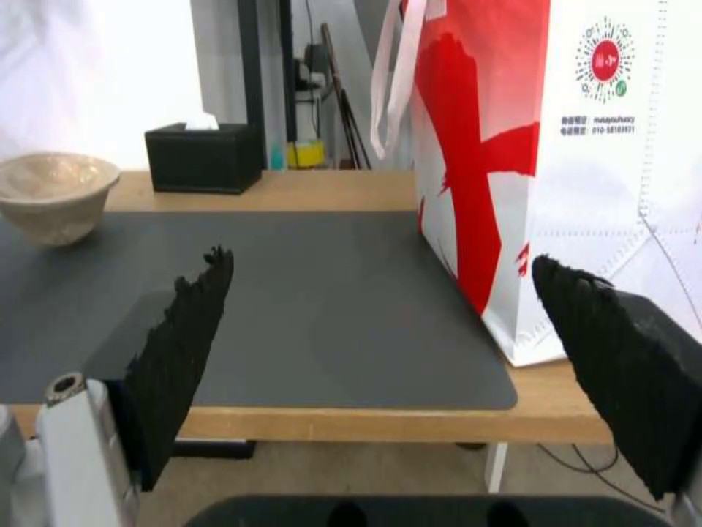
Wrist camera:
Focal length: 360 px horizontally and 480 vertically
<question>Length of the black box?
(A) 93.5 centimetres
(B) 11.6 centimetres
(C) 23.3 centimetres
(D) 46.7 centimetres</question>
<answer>(C)</answer>
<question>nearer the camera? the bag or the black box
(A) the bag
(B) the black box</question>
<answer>(A)</answer>
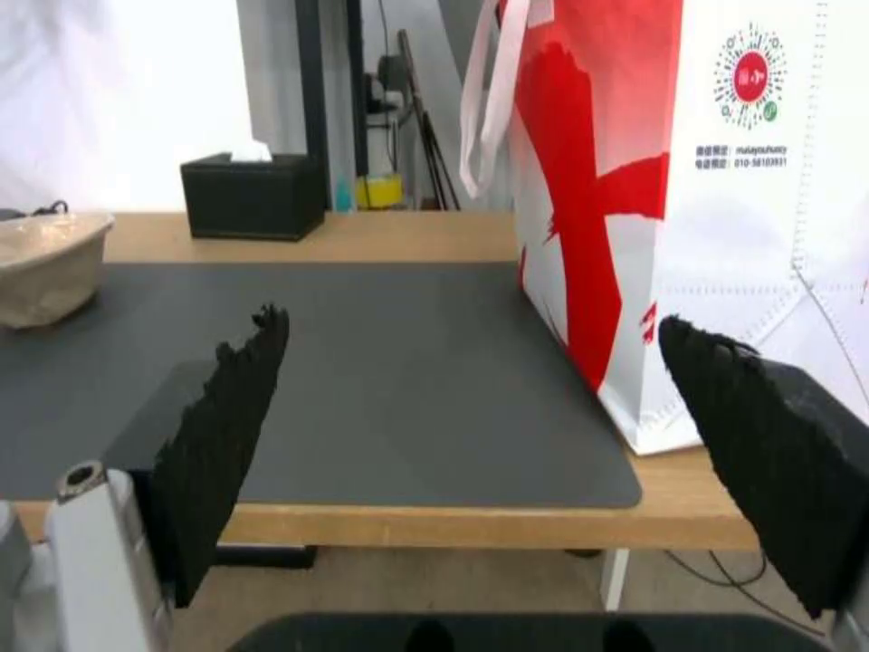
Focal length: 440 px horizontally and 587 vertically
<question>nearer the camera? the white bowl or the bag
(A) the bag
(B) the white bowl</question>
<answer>(A)</answer>
